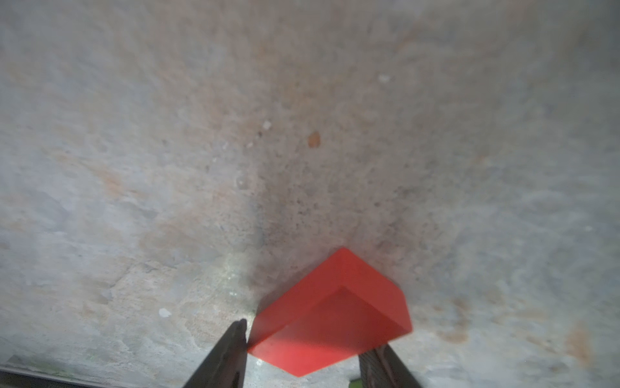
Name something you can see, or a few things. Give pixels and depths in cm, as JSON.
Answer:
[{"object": "red block", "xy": [330, 312], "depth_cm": 6.8}]

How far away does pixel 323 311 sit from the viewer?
0.068 m

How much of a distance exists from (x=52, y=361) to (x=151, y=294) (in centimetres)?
19.6

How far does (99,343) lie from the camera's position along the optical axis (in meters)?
0.155

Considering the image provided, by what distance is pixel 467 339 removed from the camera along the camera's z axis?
0.090m

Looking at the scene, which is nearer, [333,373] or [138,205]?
[138,205]

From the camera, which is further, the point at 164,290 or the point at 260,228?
the point at 164,290

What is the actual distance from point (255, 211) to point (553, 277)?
0.095m

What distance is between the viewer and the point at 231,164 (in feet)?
0.207

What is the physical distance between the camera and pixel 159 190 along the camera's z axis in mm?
72

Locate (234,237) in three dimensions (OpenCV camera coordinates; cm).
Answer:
(-2.4, 1.1, 7.9)

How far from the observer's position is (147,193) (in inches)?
2.91

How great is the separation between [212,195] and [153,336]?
12.0 cm

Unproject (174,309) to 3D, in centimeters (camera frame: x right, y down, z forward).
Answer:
(-6.6, 5.1, 11.3)

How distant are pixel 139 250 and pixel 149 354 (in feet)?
0.352

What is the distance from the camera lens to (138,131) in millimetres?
62

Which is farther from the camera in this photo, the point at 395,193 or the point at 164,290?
the point at 164,290

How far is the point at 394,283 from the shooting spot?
7.9 cm
